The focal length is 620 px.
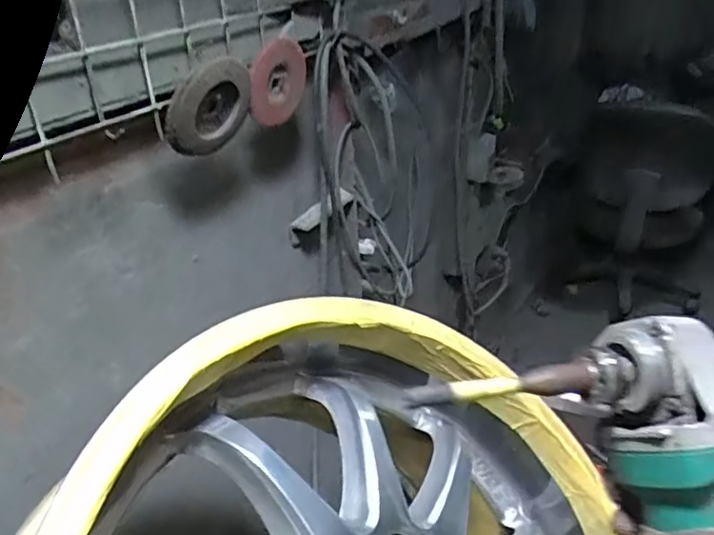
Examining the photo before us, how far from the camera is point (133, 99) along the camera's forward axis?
1.722ft

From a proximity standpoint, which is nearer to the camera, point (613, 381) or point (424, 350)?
point (613, 381)

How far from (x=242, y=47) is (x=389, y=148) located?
353mm

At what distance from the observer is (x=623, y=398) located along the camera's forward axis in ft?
1.067

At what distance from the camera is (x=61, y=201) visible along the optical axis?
536 millimetres

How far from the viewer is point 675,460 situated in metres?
0.299

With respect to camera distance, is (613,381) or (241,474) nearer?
(613,381)

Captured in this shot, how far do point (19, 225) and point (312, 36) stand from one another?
37.7cm

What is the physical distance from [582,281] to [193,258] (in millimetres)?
1648

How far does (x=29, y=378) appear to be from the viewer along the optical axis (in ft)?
1.798

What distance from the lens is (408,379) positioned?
0.557m

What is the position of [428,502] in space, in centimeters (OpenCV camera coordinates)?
(5.8, 18.8, 49.4)

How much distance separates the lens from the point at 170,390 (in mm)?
374

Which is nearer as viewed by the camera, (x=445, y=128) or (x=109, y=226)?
(x=109, y=226)

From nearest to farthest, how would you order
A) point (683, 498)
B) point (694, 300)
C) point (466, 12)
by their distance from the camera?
point (683, 498), point (466, 12), point (694, 300)

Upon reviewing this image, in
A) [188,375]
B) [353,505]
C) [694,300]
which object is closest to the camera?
[188,375]

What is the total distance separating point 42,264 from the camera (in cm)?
53.5

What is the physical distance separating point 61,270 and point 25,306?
4.4cm

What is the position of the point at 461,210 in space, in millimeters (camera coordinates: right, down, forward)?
(234, -127, 1381)

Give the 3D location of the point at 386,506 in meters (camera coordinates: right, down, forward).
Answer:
(0.021, 0.171, 0.438)

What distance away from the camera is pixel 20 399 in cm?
53.9

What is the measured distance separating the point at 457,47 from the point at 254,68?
68.2cm

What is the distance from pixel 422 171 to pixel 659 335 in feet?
2.885
